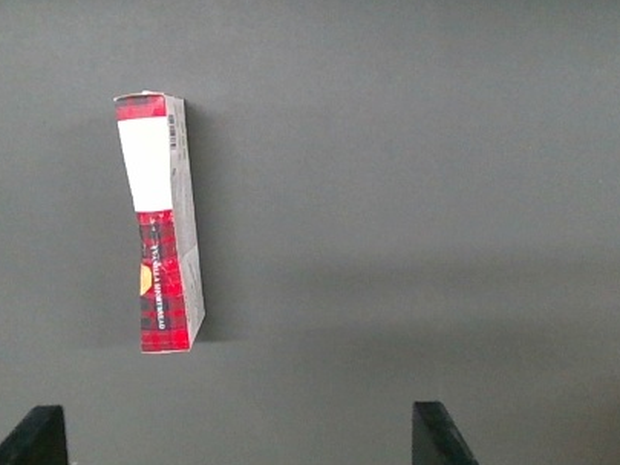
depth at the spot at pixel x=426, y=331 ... 564 millimeters
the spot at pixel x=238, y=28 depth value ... 498 millimeters
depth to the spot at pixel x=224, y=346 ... 555 millimeters
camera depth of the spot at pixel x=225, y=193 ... 525 millimeters
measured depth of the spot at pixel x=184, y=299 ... 497 millimeters
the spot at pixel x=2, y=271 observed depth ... 529 millimeters
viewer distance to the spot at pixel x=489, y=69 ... 515 millimeters
